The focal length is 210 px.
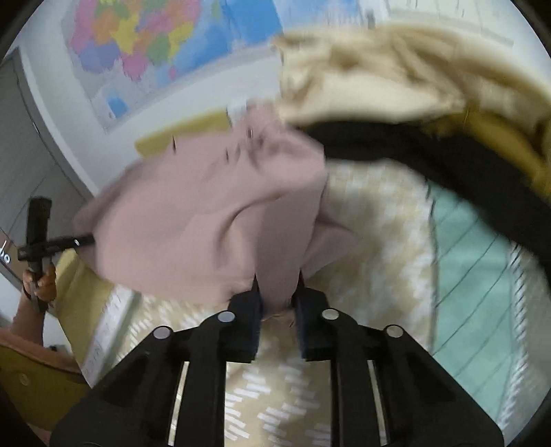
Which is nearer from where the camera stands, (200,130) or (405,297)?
(405,297)

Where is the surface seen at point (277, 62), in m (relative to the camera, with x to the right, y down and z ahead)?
(0.002, -0.303, 0.301)

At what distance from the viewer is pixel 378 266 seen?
0.137 m

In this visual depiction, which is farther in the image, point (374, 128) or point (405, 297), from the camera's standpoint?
point (374, 128)

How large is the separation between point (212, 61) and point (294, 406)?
52.5cm

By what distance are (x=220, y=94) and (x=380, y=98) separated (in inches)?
14.16

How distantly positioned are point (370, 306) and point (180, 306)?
0.516 feet

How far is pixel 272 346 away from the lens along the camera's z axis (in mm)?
130

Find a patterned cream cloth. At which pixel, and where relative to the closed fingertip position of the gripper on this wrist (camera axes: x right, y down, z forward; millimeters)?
(372, 219), offset (79, -43, 34)

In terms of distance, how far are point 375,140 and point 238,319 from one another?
0.663ft

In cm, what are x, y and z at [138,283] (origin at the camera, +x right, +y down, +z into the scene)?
(-14.2, 5.7, 18.1)

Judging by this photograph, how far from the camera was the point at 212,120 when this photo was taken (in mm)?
436

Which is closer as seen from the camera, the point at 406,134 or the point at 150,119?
the point at 406,134

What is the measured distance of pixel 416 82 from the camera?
0.461ft

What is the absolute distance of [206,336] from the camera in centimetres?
6.7

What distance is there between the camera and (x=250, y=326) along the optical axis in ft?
0.257

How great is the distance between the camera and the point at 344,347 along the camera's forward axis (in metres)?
0.062

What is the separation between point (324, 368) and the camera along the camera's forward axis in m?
0.108
